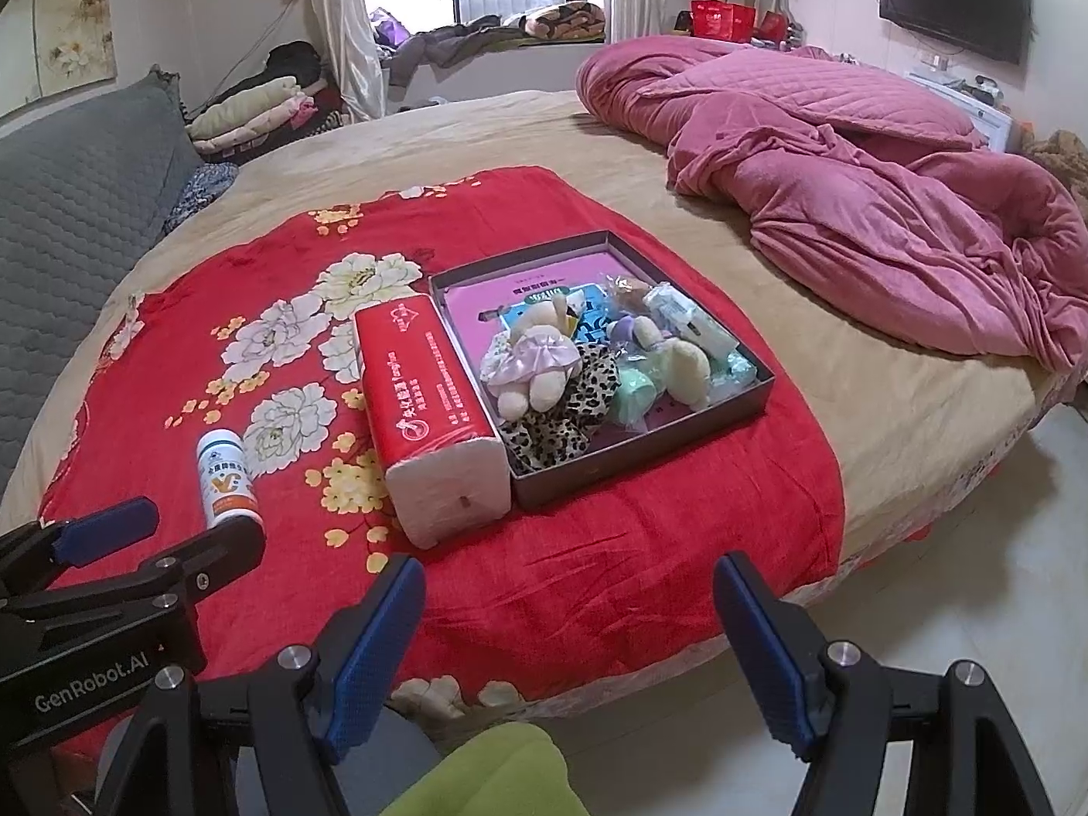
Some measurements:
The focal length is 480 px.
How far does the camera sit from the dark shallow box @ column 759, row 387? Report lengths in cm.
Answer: 35.5 cm.
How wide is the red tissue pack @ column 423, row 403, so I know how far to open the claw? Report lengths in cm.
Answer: 7.3 cm.
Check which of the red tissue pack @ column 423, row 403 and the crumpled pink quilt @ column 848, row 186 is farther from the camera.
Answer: The crumpled pink quilt.
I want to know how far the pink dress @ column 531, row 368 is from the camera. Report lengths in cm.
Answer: 31.3 cm.
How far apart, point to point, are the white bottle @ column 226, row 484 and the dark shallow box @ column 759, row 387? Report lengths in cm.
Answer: 43.1 cm.
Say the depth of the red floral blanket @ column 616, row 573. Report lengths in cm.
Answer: 29.7 cm.
